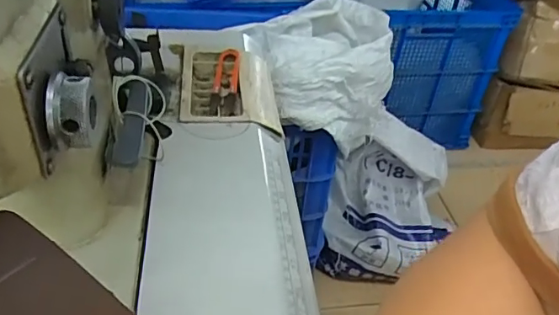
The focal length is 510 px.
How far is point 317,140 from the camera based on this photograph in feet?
2.658

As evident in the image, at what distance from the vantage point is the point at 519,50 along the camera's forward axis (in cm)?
147.3

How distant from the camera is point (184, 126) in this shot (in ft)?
1.571

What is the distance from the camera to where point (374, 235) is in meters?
1.152

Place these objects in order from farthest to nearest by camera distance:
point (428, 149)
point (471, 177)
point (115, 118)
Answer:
1. point (471, 177)
2. point (428, 149)
3. point (115, 118)

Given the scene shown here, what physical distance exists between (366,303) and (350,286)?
51mm

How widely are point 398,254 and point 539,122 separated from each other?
2.407ft

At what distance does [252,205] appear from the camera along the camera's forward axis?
0.416 meters

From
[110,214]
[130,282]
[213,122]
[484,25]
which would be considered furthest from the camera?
[484,25]

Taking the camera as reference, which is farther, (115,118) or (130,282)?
(115,118)

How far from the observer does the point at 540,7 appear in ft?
4.659

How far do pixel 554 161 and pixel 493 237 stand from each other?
47mm

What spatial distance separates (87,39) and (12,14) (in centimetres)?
12.8

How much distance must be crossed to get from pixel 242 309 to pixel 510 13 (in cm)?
135.2

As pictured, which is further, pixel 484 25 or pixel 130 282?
pixel 484 25

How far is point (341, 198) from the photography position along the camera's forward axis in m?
1.227

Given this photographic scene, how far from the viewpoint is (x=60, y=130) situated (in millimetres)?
241

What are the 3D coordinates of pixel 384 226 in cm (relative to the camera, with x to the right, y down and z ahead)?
(23.6, 15.6, 115.4)

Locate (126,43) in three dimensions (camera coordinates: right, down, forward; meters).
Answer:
(-0.134, -0.100, 0.448)

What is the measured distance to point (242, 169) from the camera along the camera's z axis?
0.449 m

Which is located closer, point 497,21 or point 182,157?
point 182,157

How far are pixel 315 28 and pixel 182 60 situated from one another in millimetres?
340

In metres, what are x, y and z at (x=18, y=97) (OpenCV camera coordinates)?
(-0.111, -0.026, 0.218)
